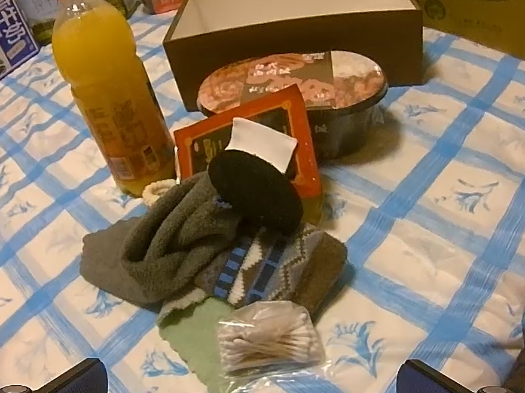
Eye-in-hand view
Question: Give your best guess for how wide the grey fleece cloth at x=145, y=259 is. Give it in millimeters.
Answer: 71 mm wide.

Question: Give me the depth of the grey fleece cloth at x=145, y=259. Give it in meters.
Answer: 0.382 m.

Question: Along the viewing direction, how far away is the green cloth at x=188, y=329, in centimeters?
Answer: 39.2 cm.

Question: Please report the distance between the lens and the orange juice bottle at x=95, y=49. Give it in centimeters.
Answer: Somewhere near 39.8 cm.

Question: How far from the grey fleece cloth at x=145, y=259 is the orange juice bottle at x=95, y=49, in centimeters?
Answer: That's roughly 22.1 cm.

